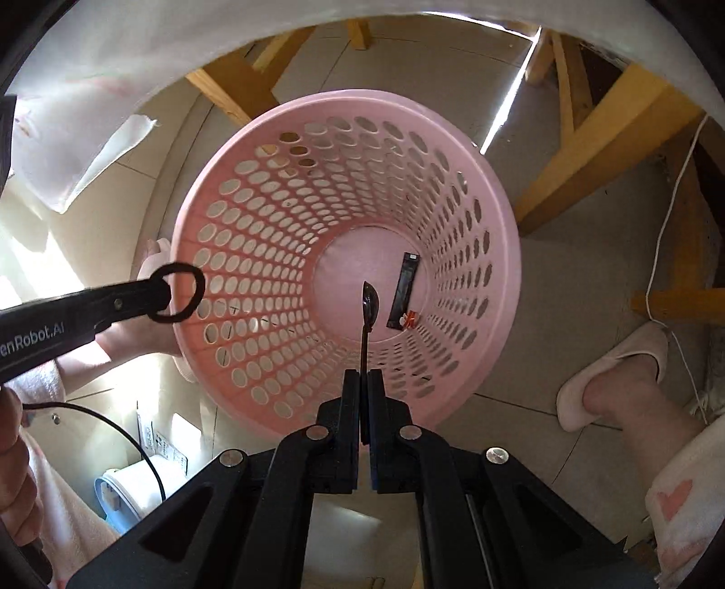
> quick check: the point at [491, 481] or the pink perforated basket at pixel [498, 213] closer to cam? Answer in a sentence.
Of the point at [491, 481] and the pink perforated basket at pixel [498, 213], the shallower in depth is the point at [491, 481].
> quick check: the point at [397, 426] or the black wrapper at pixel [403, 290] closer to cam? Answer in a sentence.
Of the point at [397, 426] and the black wrapper at pixel [403, 290], the shallower in depth is the point at [397, 426].
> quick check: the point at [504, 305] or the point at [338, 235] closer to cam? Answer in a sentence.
Of the point at [504, 305] and the point at [338, 235], the shallower in depth is the point at [504, 305].
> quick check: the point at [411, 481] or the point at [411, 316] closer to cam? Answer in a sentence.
Of the point at [411, 481] and the point at [411, 316], the shallower in depth is the point at [411, 481].
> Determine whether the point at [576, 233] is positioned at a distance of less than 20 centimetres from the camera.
Nope
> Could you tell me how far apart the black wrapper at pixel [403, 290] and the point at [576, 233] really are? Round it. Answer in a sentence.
The estimated distance from the point at [576, 233] to the black wrapper at pixel [403, 290] is 28 centimetres.
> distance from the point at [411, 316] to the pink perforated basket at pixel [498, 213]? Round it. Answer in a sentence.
Measured point to point, the point at [411, 316] and the pink perforated basket at pixel [498, 213] are 22 centimetres apart.
